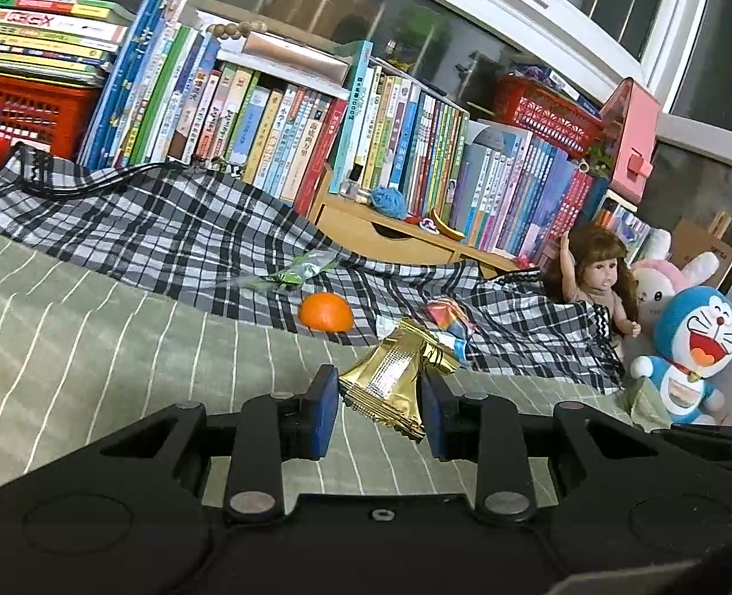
proximity winner pixel (140, 444) vs pixel (434, 182)	pixel (140, 444)
deeper object, pixel (342, 18) vs pixel (76, 4)	pixel (342, 18)
camera-to-pixel (274, 4) distance	0.71 metres
direct distance pixel (284, 282)–pixel (140, 444)	0.40 metres
farther from camera (pixel (703, 54) vs pixel (284, 282))	pixel (703, 54)
est. distance pixel (274, 4) to pixel (76, 4)	0.43 metres
